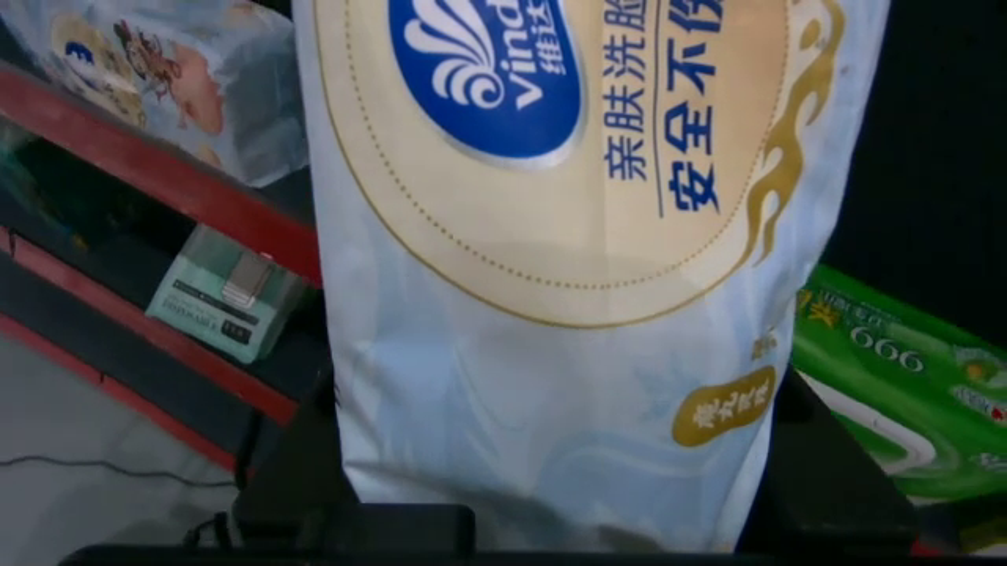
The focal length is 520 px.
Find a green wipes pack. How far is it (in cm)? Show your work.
Location: (228, 293)
Endpoints: (171, 267), (282, 328)
Size in the image = sqrt((282 - 171)^2 + (328 - 267)^2) = 127 px
Actual size: about 18.0 cm
Distance = focal length * actual size / size in the image = 520 * 18.0 / 127 = 73.7 cm
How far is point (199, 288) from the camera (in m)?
0.735
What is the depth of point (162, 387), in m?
1.167
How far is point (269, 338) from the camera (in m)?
0.749
